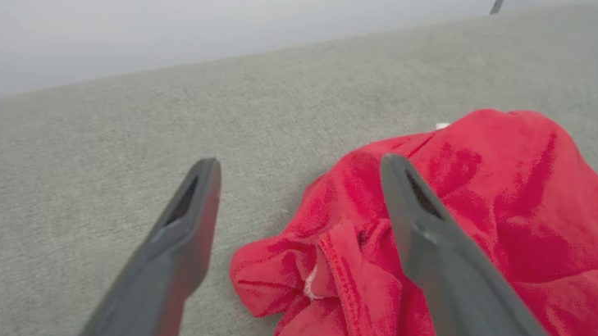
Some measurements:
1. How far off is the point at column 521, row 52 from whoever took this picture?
43.9 cm
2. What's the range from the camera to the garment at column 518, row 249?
20.9 cm
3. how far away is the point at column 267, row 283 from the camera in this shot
21.5 cm
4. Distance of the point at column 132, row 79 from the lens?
35.9 cm
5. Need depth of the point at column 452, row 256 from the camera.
7.4 cm
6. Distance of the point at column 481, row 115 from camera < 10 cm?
No
